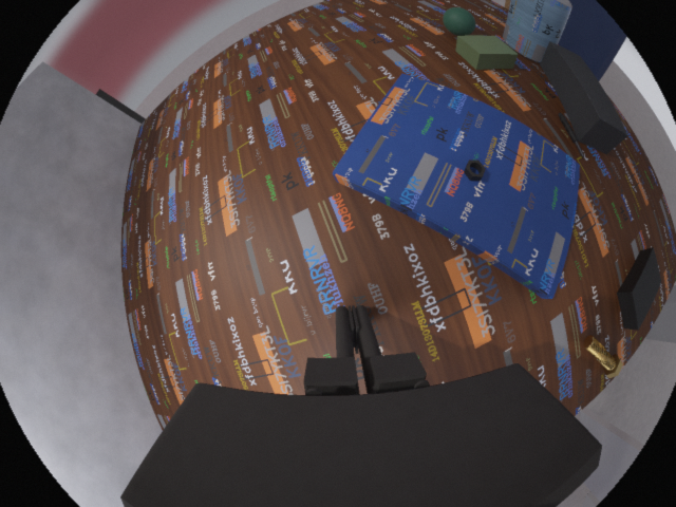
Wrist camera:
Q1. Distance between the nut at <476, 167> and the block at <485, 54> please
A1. About 15.3 cm.

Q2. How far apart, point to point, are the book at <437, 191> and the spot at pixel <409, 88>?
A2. About 10.2 cm.

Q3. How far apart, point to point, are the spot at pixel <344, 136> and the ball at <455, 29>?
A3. About 22.1 cm.

